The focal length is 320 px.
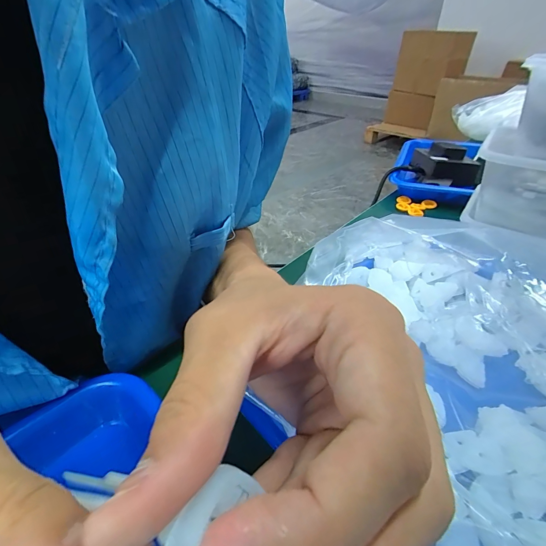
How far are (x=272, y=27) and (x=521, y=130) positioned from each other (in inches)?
7.91

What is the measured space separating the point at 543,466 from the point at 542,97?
8.83 inches

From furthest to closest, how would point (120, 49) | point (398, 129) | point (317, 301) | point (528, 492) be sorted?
point (398, 129), point (528, 492), point (120, 49), point (317, 301)

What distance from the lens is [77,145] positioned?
0.404 ft

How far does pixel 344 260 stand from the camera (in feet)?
0.782

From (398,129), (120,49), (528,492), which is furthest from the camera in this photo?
(398,129)

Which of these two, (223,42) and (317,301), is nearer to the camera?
(317,301)

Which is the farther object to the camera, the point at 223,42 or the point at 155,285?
the point at 155,285

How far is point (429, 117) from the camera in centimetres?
223.2

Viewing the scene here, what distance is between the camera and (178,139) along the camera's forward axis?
0.556 feet

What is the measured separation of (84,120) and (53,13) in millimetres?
32

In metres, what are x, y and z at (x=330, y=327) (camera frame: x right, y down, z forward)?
(0.018, 0.017, 0.100)

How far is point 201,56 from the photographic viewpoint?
16.3 centimetres

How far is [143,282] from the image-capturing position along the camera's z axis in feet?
0.645

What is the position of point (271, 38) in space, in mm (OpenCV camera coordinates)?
(-1, -146, 200)

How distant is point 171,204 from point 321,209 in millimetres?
1815

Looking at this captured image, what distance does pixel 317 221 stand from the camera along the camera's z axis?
1793 millimetres

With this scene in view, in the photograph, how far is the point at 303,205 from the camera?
1.943 m

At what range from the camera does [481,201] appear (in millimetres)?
272

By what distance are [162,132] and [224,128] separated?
37 millimetres

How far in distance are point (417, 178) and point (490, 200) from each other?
0.818ft

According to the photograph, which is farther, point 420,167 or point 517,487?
point 420,167

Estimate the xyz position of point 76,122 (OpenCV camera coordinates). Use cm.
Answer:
(-7.3, -5.6, 12.0)
